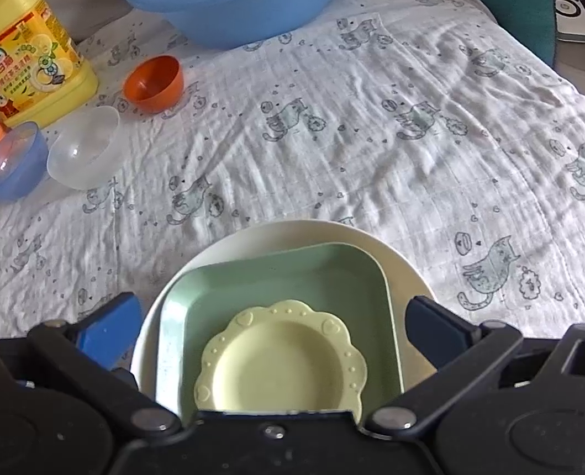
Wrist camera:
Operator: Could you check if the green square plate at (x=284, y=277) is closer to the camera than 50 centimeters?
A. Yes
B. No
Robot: A. Yes
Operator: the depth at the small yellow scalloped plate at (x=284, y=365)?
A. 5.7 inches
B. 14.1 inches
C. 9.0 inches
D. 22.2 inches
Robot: C. 9.0 inches
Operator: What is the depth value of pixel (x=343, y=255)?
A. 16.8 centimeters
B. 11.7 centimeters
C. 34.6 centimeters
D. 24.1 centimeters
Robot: D. 24.1 centimeters
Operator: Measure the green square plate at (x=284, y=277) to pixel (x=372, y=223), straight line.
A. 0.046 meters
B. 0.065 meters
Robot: B. 0.065 meters
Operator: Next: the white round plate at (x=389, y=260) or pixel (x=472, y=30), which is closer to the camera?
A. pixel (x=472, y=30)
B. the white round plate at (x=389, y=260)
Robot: B. the white round plate at (x=389, y=260)
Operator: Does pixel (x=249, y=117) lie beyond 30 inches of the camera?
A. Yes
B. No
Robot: B. No
